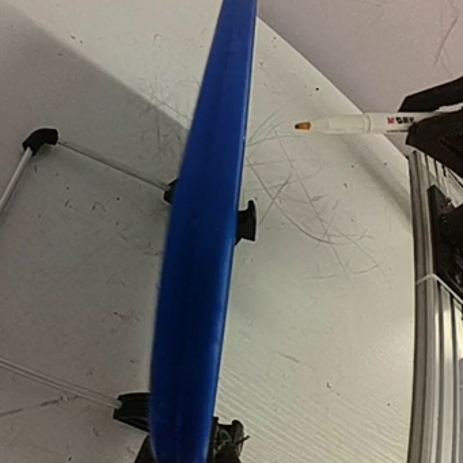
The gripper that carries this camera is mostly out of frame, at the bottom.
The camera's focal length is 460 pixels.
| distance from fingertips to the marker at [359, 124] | 16.8 centimetres |
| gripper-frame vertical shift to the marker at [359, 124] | 3.6 centimetres up |
